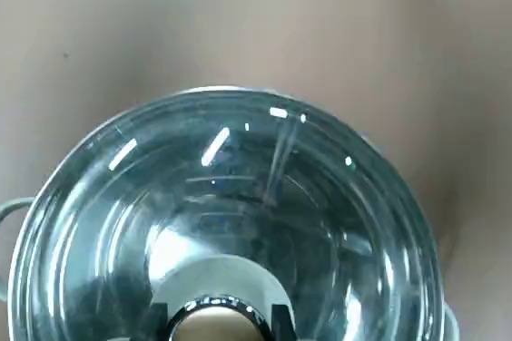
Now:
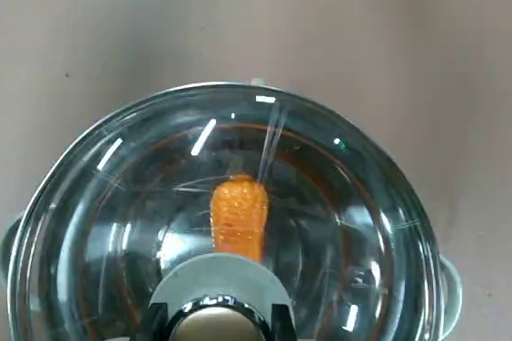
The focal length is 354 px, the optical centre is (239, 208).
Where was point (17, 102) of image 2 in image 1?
[11, 77]
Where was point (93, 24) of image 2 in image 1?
[97, 4]
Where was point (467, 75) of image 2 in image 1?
[480, 97]
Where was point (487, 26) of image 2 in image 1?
[506, 48]
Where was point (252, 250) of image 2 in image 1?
hidden
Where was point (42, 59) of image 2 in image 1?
[41, 35]
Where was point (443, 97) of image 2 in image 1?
[453, 117]
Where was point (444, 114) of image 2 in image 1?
[452, 135]
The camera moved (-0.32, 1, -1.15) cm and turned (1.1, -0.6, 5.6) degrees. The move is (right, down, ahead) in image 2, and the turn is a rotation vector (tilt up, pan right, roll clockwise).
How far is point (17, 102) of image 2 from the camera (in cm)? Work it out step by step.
Match in image 1: (11, 77)
Lens distortion: small
Corrected for the turn = (11, 77) rotated by (-1.1, 0.6, -5.6) degrees = (6, 108)
Shift in x = 6 − 17 = -11 px
Pixels from centre = 6 − 239 = -233 px
Depth = (focal length × move right − pixels from centre × move ahead) / shift = (354 × (-0.32) − (-233) × (-1.15)) / (-11) = (-113.28 − 267.95) / (-11) = -381.23 / (-11) = 34.7 cm
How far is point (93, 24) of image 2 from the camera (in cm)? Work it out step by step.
Match in image 1: (97, 4)
Lens distortion: small
Corrected for the turn = (97, 4) rotated by (-1.1, 0.6, -5.6) degrees = (84, 28)
Shift in x = 84 − 93 = -9 px, too small to triangulate
Estimated depth ≈ 34.3 cm
